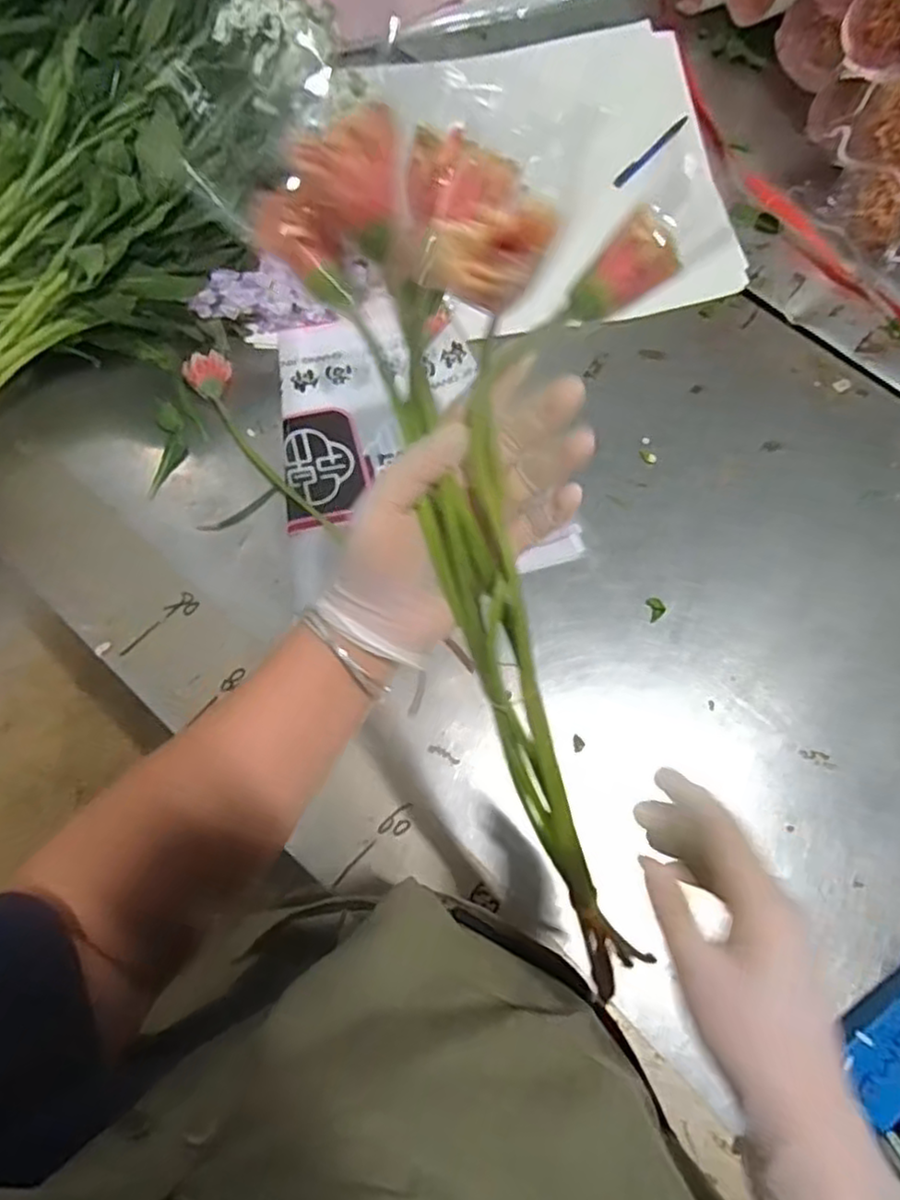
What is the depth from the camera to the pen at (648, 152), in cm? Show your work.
Opposite edges: (613, 186), (688, 117)
True size across the view ≈ 13.2 cm
Apparent size = √((688 − 613)² + (186 − 117)²) = 102 px
Focal length ≈ 690 px
Distance = focal length × true size / apparent size = 690 × 13.2 / 102 = 89.3 cm
